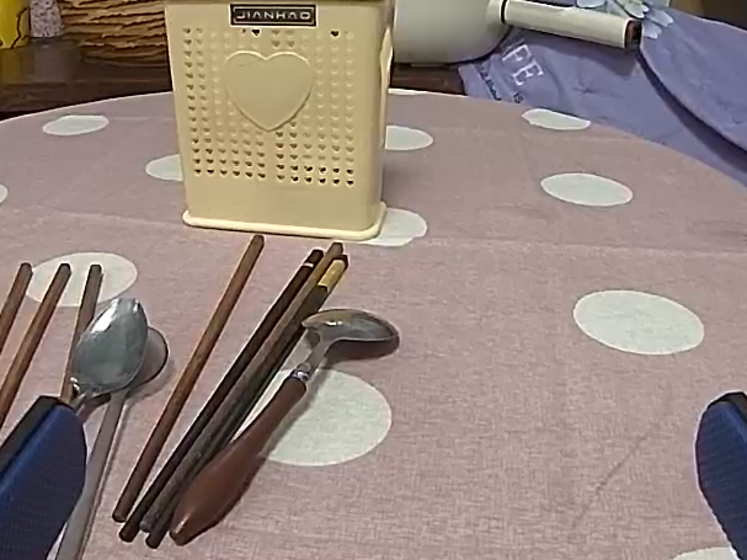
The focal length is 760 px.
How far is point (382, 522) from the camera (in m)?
0.250
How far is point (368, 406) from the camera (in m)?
0.319
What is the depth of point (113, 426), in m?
0.291
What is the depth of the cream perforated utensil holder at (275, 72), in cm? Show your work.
True span ≈ 13.4 cm
Opposite edges: (174, 102), (384, 113)
Span in pixels = √((384 − 174)² + (113 − 102)²) = 210 px
Depth = focal length × true span ÷ span in pixels = 760 × 13.4 ÷ 210 = 48.5 cm
